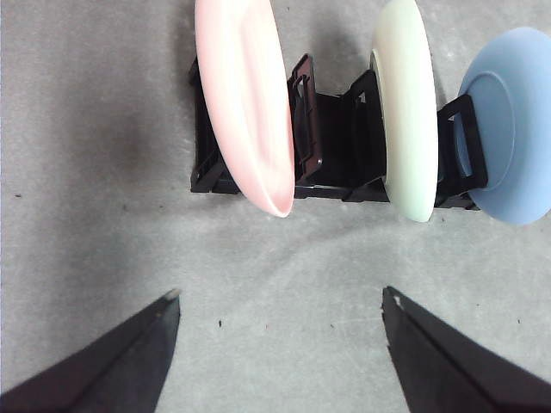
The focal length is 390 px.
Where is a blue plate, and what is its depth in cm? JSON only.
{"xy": [508, 79], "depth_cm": 37.1}
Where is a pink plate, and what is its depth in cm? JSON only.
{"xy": [250, 34], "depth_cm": 33.5}
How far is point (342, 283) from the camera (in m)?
0.391
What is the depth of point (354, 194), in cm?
40.0
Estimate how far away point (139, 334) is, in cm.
9.4
